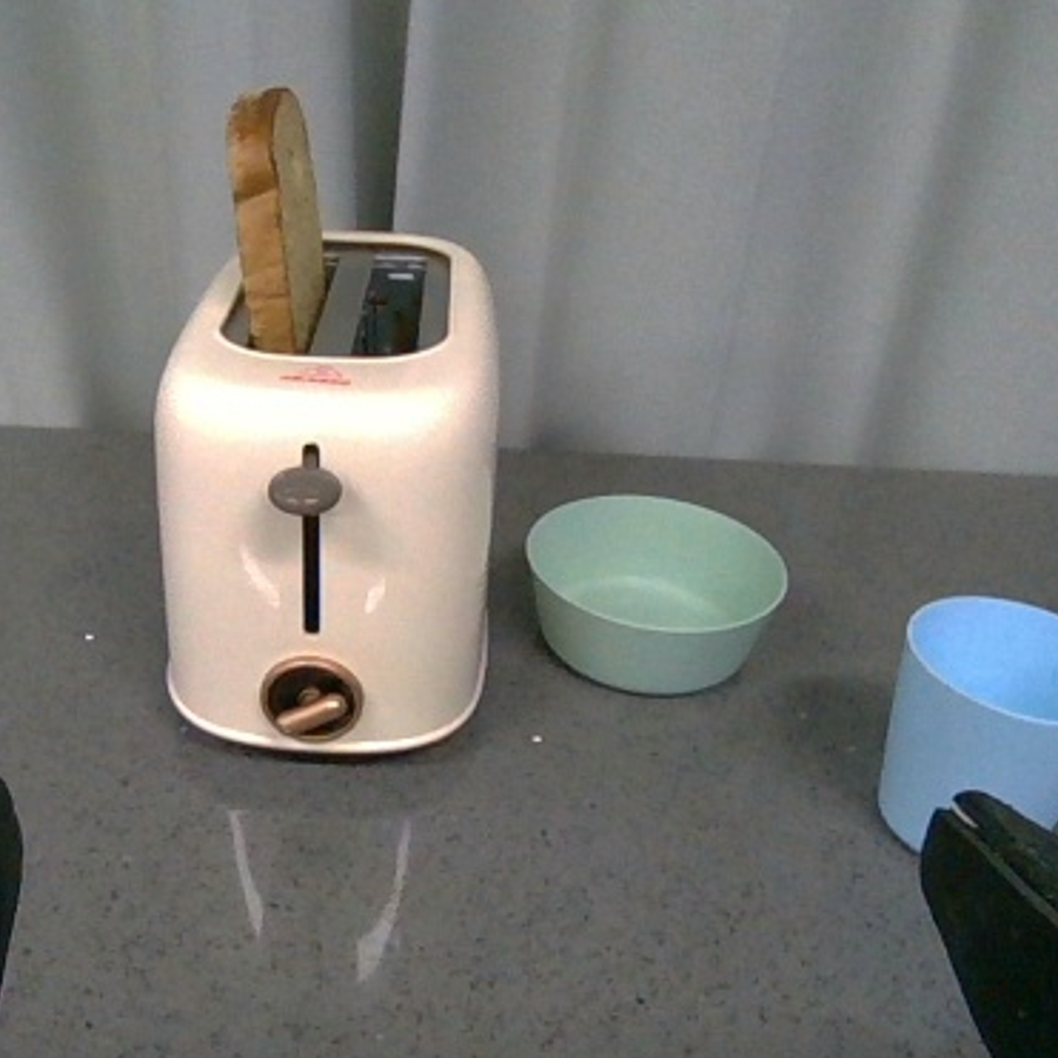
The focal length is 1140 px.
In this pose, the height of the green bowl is 4.6 cm.
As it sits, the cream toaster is 16.5 cm tall.
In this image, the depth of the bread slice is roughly 42.3 cm.
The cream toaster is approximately 12.3 cm in width.
